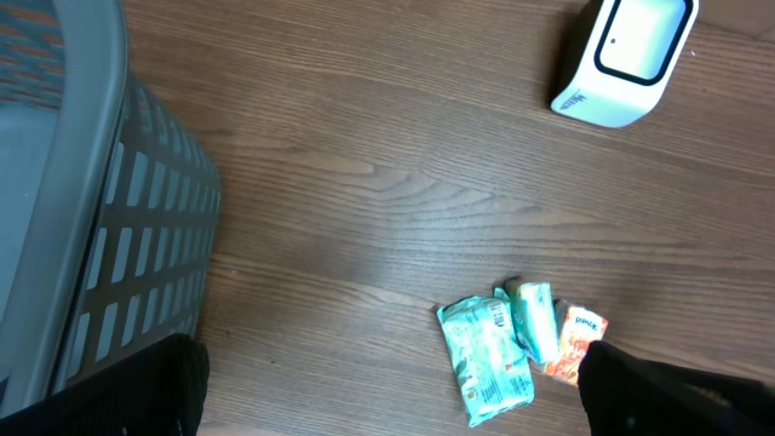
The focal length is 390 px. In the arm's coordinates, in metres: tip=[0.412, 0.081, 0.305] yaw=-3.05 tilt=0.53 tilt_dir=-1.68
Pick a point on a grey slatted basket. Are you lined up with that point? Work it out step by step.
Grey slatted basket: pixel (122, 210)
Spot straight below the gripper: (353, 269)
Offset right in the image ≈ -0.112 m
Offset up in the image ≈ 0.040 m
Image right, in the arm's axes = (cos(yaw), sin(yaw)) = (cos(-3.05), sin(-3.05)) = (-0.996, -0.091)
Image up, in the arm's axes = (-sin(yaw), cos(yaw)) = (0.091, -0.996)
Move = offset right × image right + offset up × image up = -0.112 × (-0.996, -0.091) + 0.040 × (0.091, -0.996) = (0.115, -0.030) m
New position = tip + move = (0.412, 0.081) + (0.115, -0.030) = (0.527, 0.051) m
Length of the move = √(0.115² + (-0.030)²) = 0.119 m
Lined up (within 0.02 m)? 0.119 ≥ 0.02, so no
